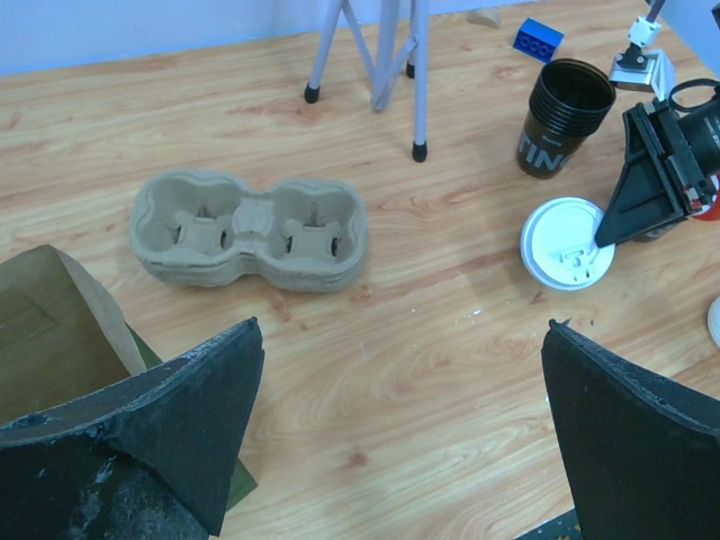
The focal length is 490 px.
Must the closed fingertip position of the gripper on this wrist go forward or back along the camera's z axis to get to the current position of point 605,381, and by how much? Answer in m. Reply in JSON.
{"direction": "back", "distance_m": 0.049}

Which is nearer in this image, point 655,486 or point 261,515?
point 655,486

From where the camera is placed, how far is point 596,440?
0.104 m

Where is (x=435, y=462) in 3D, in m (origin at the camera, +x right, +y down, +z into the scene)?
(0.071, 0.180, 0.447)

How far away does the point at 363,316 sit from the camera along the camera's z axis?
0.516 m

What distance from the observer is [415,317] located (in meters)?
0.517

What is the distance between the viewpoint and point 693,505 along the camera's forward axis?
68 millimetres

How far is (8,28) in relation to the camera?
61.4 centimetres

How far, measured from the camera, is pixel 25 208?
1.836 feet

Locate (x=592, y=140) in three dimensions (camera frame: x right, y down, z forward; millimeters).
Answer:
(330, -185, 661)

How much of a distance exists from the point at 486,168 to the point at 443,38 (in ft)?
0.851

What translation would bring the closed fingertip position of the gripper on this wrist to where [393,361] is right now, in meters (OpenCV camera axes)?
(0.021, 0.074, 0.345)

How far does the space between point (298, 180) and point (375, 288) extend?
139mm

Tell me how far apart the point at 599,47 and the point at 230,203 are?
0.654m

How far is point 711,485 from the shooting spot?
64 mm

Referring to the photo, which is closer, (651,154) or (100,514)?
(100,514)

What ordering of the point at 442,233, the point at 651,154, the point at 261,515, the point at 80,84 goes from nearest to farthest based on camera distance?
the point at 651,154 < the point at 261,515 < the point at 442,233 < the point at 80,84

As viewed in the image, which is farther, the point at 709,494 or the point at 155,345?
the point at 155,345

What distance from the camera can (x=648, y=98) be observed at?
2.327ft

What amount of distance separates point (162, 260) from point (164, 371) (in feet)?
1.199

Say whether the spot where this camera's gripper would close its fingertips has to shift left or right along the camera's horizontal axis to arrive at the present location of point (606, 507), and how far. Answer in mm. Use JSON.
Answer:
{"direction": "right", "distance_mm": 39}

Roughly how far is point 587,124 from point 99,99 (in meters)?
0.594

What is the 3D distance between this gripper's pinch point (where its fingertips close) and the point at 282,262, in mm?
316

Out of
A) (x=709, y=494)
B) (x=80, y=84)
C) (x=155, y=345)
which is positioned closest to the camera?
(x=709, y=494)

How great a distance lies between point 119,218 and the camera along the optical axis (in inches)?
22.02

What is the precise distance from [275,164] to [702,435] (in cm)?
58.1

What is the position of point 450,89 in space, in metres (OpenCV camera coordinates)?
(0.131, -0.259, 0.690)
